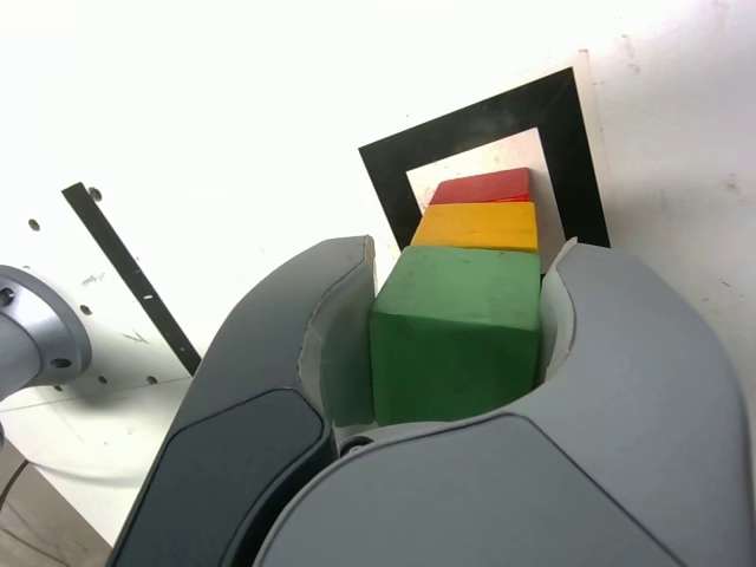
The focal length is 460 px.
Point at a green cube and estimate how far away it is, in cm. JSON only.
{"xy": [455, 327], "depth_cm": 10.3}
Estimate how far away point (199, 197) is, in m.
0.259
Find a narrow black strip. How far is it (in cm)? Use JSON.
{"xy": [106, 236], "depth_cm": 29.1}
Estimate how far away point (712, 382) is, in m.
0.065
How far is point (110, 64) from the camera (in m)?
0.232
